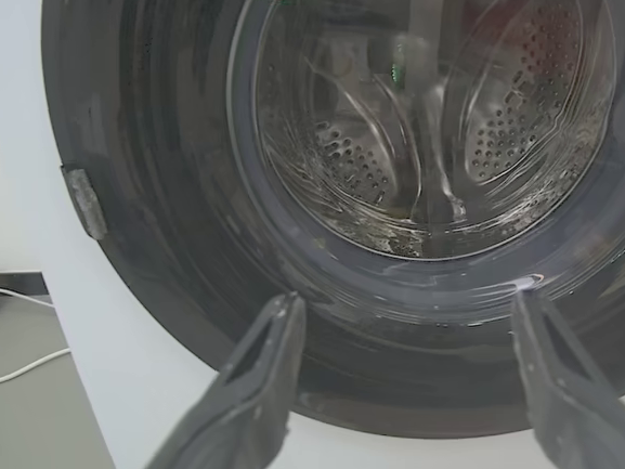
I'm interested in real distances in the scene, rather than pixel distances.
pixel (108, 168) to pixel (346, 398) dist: 234 mm
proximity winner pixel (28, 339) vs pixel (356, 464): pixel (356, 464)
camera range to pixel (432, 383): 412 mm
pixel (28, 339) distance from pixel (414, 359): 870 mm
